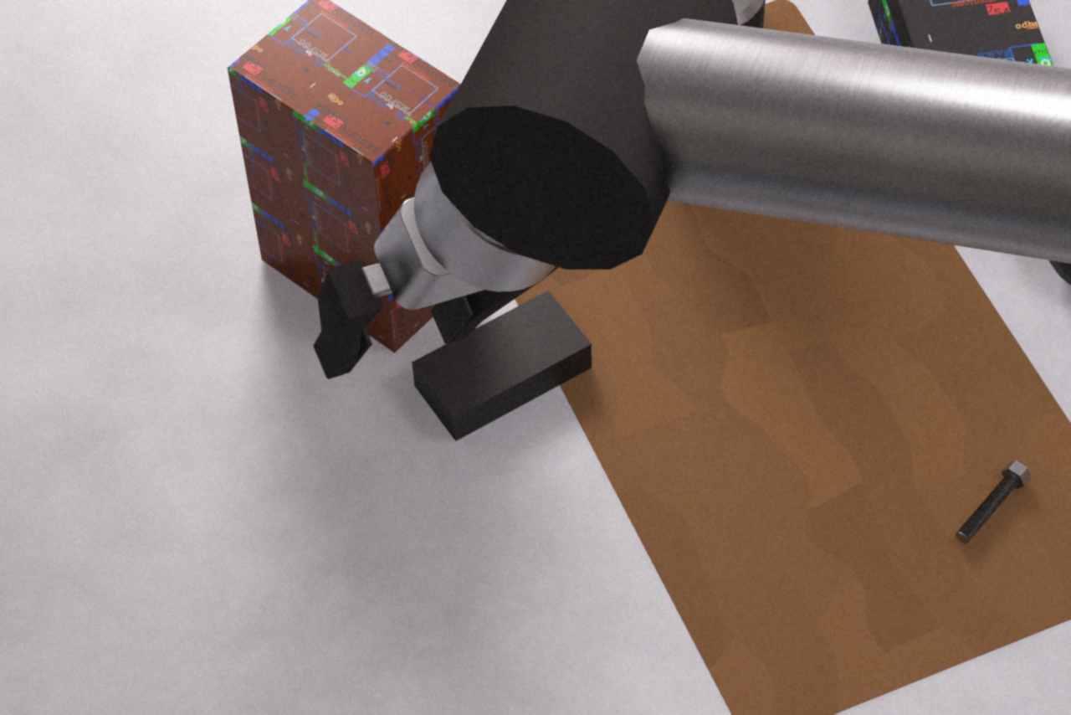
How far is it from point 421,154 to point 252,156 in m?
0.107

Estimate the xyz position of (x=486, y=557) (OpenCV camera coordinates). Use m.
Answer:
(-0.025, 0.102, 1.287)

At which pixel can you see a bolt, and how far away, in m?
(983,512), 1.285 m

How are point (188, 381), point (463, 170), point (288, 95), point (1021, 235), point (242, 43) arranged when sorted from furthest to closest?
point (242, 43)
point (188, 381)
point (288, 95)
point (463, 170)
point (1021, 235)

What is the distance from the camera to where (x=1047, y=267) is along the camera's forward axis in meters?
1.386

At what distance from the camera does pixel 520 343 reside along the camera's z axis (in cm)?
133.6

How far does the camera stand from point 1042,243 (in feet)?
2.873

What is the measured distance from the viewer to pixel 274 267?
139.4 cm

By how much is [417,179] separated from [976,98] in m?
0.454

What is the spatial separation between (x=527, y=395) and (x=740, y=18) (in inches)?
9.06

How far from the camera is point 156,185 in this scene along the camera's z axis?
143.2 cm

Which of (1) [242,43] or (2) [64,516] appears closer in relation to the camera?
(2) [64,516]

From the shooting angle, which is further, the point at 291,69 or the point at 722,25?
the point at 291,69

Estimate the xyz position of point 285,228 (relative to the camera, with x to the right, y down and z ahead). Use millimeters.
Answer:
(-134, -69, 1349)

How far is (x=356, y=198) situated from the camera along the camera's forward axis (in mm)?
1266

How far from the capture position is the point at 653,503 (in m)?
1.303

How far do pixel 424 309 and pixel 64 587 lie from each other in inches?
9.59

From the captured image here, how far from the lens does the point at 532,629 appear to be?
126.3 cm
